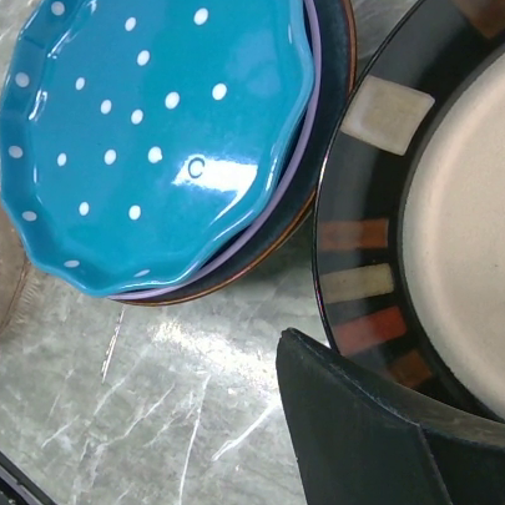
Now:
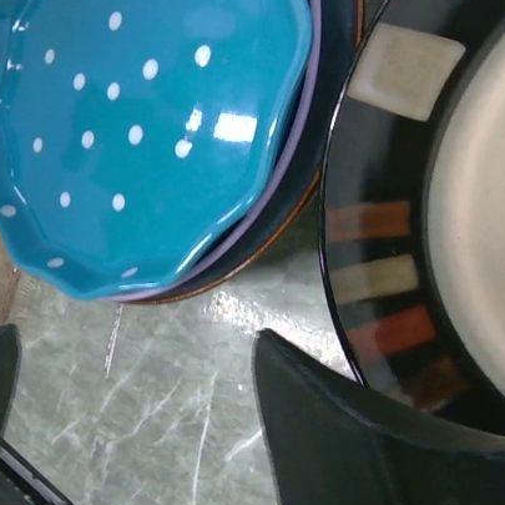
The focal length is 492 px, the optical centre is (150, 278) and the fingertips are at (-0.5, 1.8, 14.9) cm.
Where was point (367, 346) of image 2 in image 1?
[350, 340]
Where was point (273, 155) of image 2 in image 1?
[275, 177]
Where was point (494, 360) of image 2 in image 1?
[453, 353]
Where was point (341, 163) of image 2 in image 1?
[333, 185]
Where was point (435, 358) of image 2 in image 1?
[406, 351]
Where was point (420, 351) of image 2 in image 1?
[395, 344]
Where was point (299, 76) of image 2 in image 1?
[301, 114]
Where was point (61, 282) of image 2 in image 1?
[77, 280]
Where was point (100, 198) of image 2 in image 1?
[117, 209]
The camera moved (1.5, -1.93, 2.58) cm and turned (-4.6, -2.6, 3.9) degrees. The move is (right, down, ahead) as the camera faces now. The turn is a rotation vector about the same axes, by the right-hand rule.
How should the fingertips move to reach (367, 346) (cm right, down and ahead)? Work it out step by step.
Match in image 1: (350, 340)
Lens distortion: small
Without the rotation = (350, 340) rotated by (4.6, 2.6, -3.9) degrees = (378, 286)
Shift in y = 286 - 346 = -60 px
Pixels from centre = 286 - 278 = 8 px
Depth = (focal length · move down - pixels from centre · move ahead) / shift = (492 · (-1.93) - 8 · 2.58) / (-60) = (-949.56 - 20.64) / (-60) = -970.2 / (-60) = 16.2 cm
Right of the camera = (x - centre x) · depth / focal length = (367 - 150) · 16.2 / 492 = 7.1 cm
Down from the camera = (y - centre y) · depth / focal length = (346 - 278) · 16.2 / 492 = 2.2 cm
Offset = (right, down, depth) - fingertips = (7.1, 2.2, 16.2) - (-0.5, 1.8, 14.9) = (7.6, 0.4, 1.3) cm
If I closed now, would that point be between the fingertips? no
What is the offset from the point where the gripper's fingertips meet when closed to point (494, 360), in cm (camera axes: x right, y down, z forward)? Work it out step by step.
Match in image 1: (453, 353)
Lens distortion: small
Without the rotation = (453, 353) rotated by (4.6, 2.6, -3.9) degrees = (485, 293)
Shift in y = 293 - 360 = -67 px
Pixels from centre = 293 - 278 = 15 px
Depth = (focal length · move down - pixels from centre · move ahead) / shift = (492 · (-1.93) - 15 · 2.58) / (-67) = (-949.56 - 38.7) / (-67) = -988.26 / (-67) = 14.8 cm
Right of the camera ≈ 10.5 cm
Down from the camera ≈ 2.5 cm
Offset = (right, down, depth) - fingertips = (10.5, 2.5, 14.8) - (-0.5, 1.8, 14.9) = (11.0, 0.7, -0.1) cm
If I closed now, would that point be between the fingertips? no
